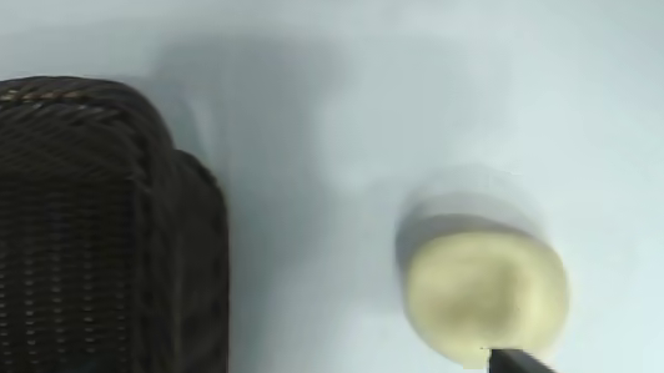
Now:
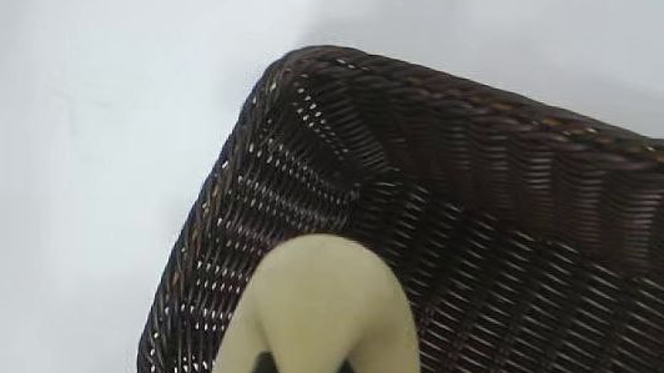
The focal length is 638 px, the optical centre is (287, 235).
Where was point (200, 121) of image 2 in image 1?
out of view
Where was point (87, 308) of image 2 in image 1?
out of view
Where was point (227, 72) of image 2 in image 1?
out of view
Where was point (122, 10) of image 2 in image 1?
out of view
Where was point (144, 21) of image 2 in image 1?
out of view
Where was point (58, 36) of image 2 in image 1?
out of view
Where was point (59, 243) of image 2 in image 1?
out of view
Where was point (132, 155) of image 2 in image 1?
out of view
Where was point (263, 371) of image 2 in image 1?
on the gripper
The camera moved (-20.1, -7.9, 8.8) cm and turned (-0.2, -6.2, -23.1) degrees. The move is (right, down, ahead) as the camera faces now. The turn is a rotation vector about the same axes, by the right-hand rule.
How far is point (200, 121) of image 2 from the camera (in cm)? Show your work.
Same point in image 1: out of view, so can't triangulate
Depth by eye ≈ 42.3 cm
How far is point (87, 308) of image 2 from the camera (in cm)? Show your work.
Same point in image 1: out of view, so can't triangulate
Depth by eye ≈ 43.0 cm
